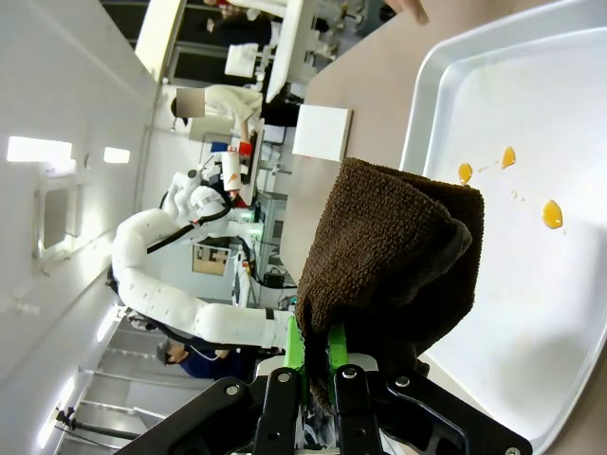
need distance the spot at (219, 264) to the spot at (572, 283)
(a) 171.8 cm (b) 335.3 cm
b
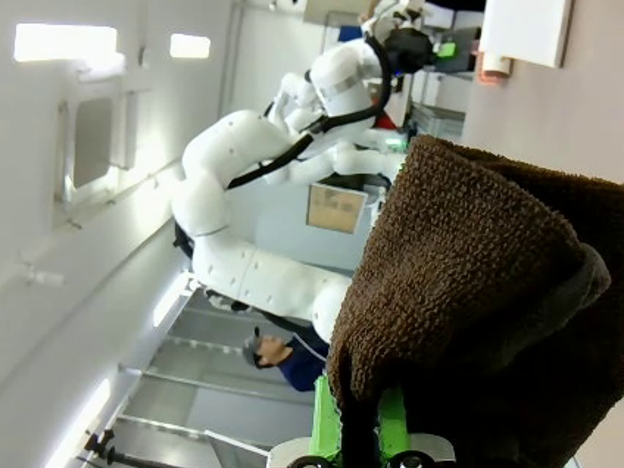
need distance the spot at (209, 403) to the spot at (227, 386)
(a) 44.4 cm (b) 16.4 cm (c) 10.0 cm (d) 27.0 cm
d
